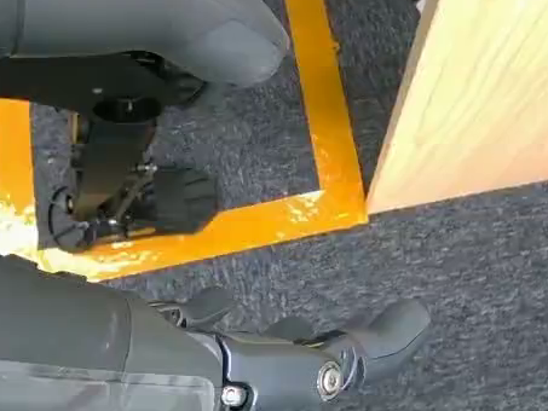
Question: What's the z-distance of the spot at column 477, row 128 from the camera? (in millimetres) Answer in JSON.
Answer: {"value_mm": 482}

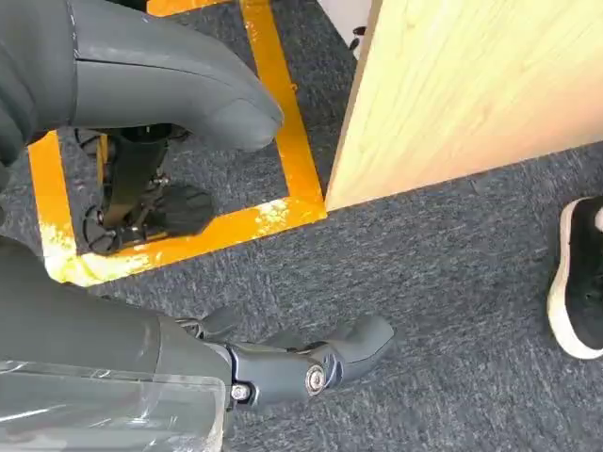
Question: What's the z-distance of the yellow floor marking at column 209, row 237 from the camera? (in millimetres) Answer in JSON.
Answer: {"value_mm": 751}

